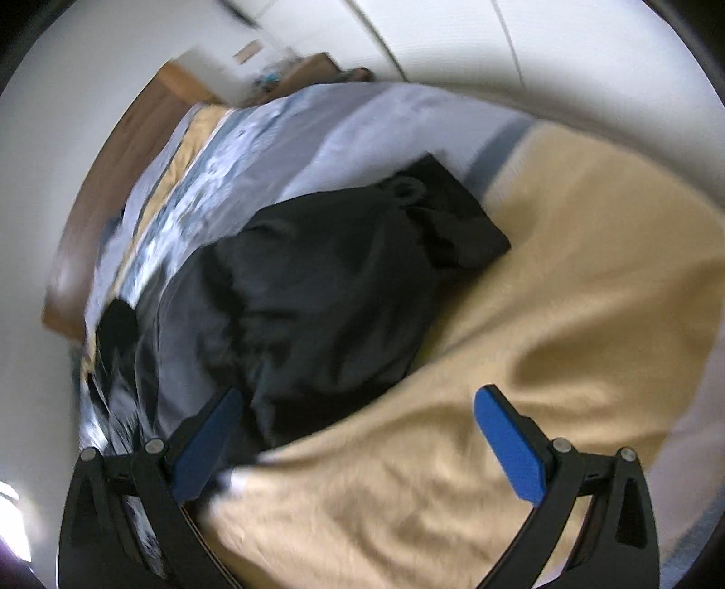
Q1. The spot at pixel (326, 122) is how far from the spot at pixel (236, 530)? I need it in centimeters.
A1. 43.7

Q2. Estimate the real-world distance between the spot at pixel (230, 319) and the spot at pixel (316, 168). I need it in centimeters.
A2. 18.5

Q3. For this image, is the camera closer to the spot at pixel (242, 236) or not, when compared with the spot at pixel (132, 356)?
A3. Yes.

Q4. I'd like to know the distance between the spot at pixel (242, 236) and the spot at pixel (386, 328). I need it in centimeters.
A4. 11.1

Q5. Depth comparison between the spot at pixel (236, 530) and the spot at pixel (316, 168): which is farther?
A5. spot at pixel (316, 168)

Q6. In this picture, how far from the camera is the spot at pixel (326, 122)? I need it in centimeters.
A6. 29.7

Q7. Determine whether the spot at pixel (386, 328) is located at a distance greater than 6 centimetres from the camera.
A7. Yes.

